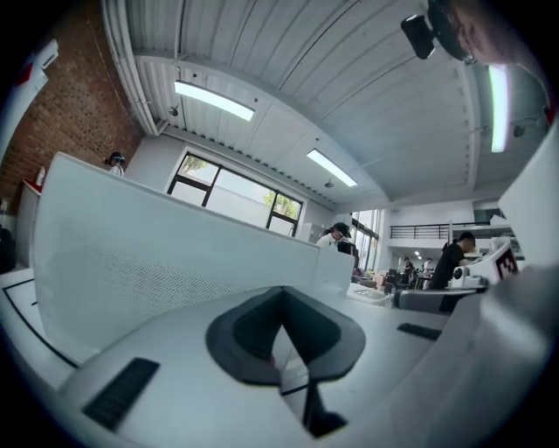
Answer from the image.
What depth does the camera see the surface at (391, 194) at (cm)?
267.0 centimetres

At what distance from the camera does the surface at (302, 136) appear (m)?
2.006 metres

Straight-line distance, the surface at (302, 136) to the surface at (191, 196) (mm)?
2626 millimetres

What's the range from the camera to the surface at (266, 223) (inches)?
137.9 inches

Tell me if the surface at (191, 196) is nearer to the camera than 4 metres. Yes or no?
yes

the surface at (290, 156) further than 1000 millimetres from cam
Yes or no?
yes

